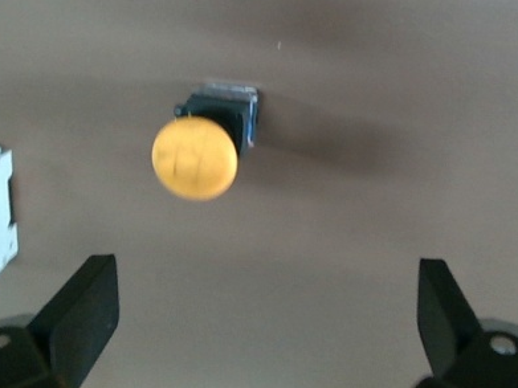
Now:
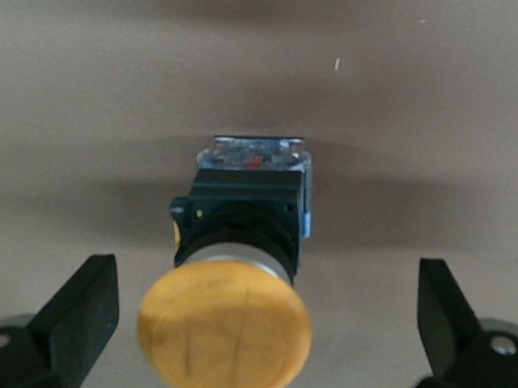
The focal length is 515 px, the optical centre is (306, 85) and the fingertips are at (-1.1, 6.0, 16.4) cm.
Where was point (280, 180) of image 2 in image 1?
[236, 102]
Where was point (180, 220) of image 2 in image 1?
[179, 116]
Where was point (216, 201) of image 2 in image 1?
[199, 108]
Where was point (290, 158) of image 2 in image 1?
[246, 95]
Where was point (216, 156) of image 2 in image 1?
[203, 90]
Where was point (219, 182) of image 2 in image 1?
[202, 99]
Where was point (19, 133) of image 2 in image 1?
[88, 72]
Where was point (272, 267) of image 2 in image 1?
[221, 128]
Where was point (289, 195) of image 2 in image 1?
[240, 109]
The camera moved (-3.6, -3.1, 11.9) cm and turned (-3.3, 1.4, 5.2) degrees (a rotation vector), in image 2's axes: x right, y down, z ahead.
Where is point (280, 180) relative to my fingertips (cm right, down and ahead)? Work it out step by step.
In image 1: (236, 102)
Lens distortion: small
With the camera's turn undone = (236, 102) rotated by (3.3, -1.4, -5.2) degrees = (224, 79)
Disparity in y = 79 - 180 = -101 px
Pixels from centre = 79 - 85 = -6 px
Depth = (focal length * move down - pixels from centre * move ahead) / disparity = (515 * (-3.1) - (-6) * 11.9) / (-101) = (-1596.5 - (-71.4)) / (-101) = -1525.1 / (-101) = 15.1 cm
Right of the camera = (x - centre x) * depth / focal length = (280 - 306) * 15.1 / 515 = -0.8 cm
Down from the camera = (y - centre y) * depth / focal length = (180 - 85) * 15.1 / 515 = 2.8 cm
From the fingertips = (right, down, depth) - fingertips = (-0.8, 2.8, 15.1) - (-1.1, 6.0, 16.4) = (0.3, -3.2, -1.3) cm
Between the fingers? no
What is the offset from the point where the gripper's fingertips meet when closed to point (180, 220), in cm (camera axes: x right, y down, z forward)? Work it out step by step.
In image 1: (179, 116)
Lens distortion: small
With the camera's turn undone = (179, 116) rotated by (3.3, -1.4, -5.2) degrees = (168, 98)
Disparity in y = 98 - 220 = -122 px
Pixels from centre = 98 - 85 = 13 px
Depth = (focal length * move down - pixels from centre * move ahead) / disparity = (515 * (-3.1) - 13 * 11.9) / (-122) = (-1596.5 - 154.7) / (-122) = -1751.2 / (-122) = 14.4 cm
Right of the camera = (x - centre x) * depth / focal length = (180 - 306) * 14.4 / 515 = -3.5 cm
Down from the camera = (y - centre y) * depth / focal length = (220 - 85) * 14.4 / 515 = 3.8 cm
From the fingertips = (right, down, depth) - fingertips = (-3.5, 3.8, 14.4) - (-1.1, 6.0, 16.4) = (-2.4, -2.2, -2.0) cm
Between the fingers? no
